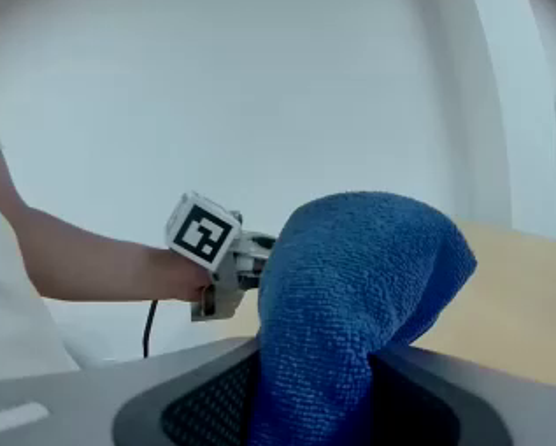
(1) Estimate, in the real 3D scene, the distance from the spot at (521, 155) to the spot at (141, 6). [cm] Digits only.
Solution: 190.6
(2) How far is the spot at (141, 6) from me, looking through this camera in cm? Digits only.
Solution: 93.1
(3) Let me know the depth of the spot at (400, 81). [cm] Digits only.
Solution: 107.5
